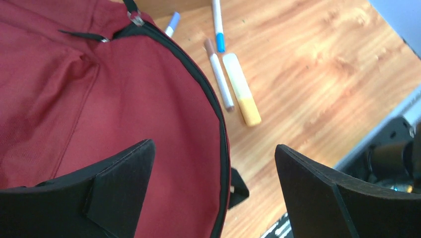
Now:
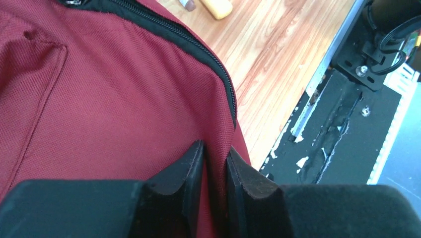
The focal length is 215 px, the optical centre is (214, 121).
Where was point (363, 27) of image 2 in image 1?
[362, 163]
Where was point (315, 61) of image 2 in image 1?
hidden
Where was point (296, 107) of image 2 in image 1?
[286, 214]
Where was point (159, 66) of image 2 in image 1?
[193, 171]
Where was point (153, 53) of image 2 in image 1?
[192, 161]
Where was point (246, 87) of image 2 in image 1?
[252, 185]
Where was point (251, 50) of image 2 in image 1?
[265, 156]
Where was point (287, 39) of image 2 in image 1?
hidden
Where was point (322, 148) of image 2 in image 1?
out of view
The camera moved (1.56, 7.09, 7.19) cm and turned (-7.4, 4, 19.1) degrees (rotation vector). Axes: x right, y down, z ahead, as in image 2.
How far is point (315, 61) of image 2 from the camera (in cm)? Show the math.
Same point in image 1: hidden, so can't triangulate
Estimated depth ≈ 26.6 cm
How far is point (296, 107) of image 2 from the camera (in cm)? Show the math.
Same point in image 1: (286, 214)
Lens distortion: small
Corrected for the turn = (286, 214) rotated by (7.4, -4, -19.1) degrees = (288, 157)
Parallax in y = 157 − 107 = 50 px
Pixels from centre = 157 − 121 = 36 px
Depth = (focal length × move down − pixels from centre × move ahead) / parallax = (215 × 7.09 − 36 × 7.19) / 50 = (1524.35 − 258.84) / 50 = 1265.51 / 50 = 25.3 cm
